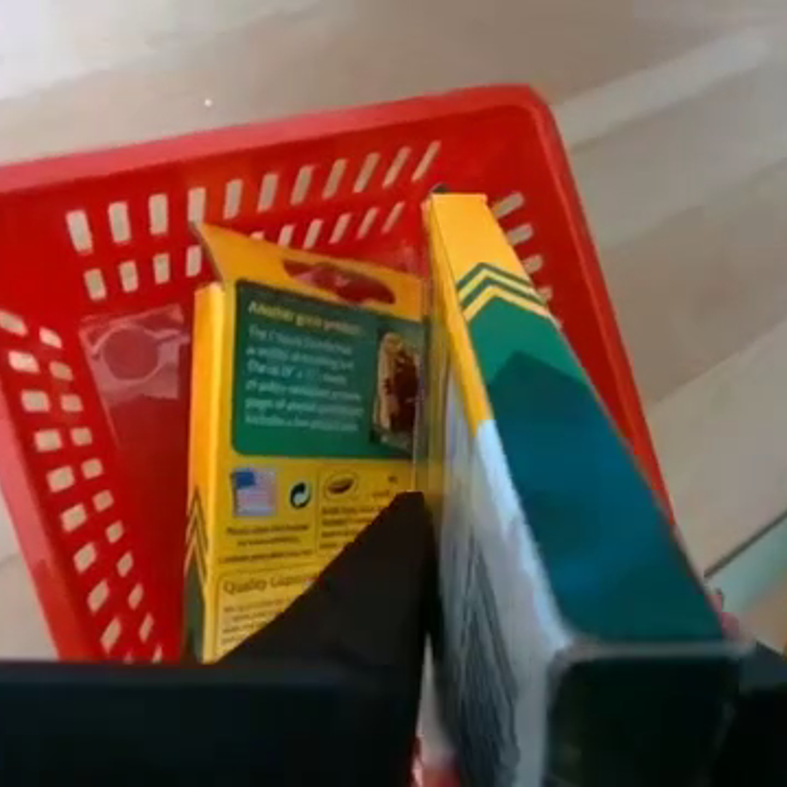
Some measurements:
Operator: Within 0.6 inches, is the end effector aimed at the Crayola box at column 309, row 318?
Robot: No.
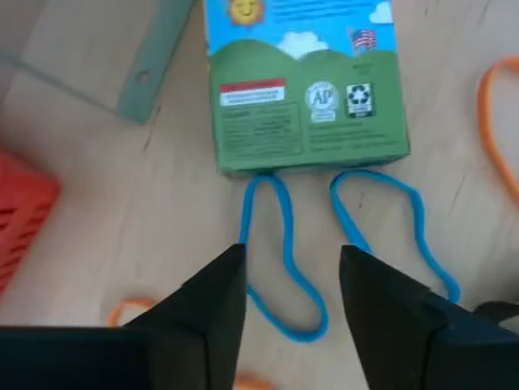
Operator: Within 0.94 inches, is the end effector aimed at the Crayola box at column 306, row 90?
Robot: No.
